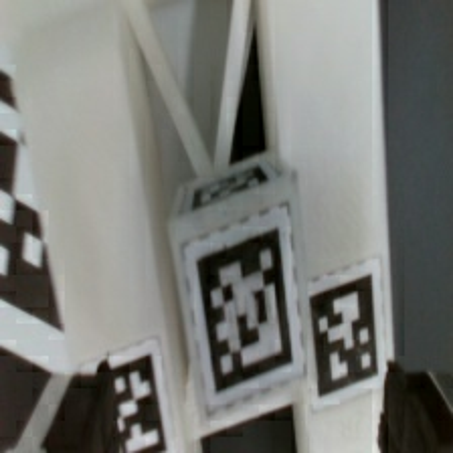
check: width of the chunky block located at [235, 235] < 0.06 m? Return JSON.
Answer:
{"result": true}
how far away is the chunky block located at [235, 235] from the camera in this shot
Give it in m. Return JSON.
Answer:
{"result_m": 0.076}
